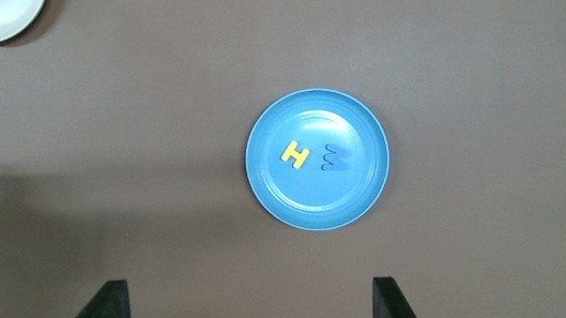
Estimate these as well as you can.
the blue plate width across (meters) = 0.198
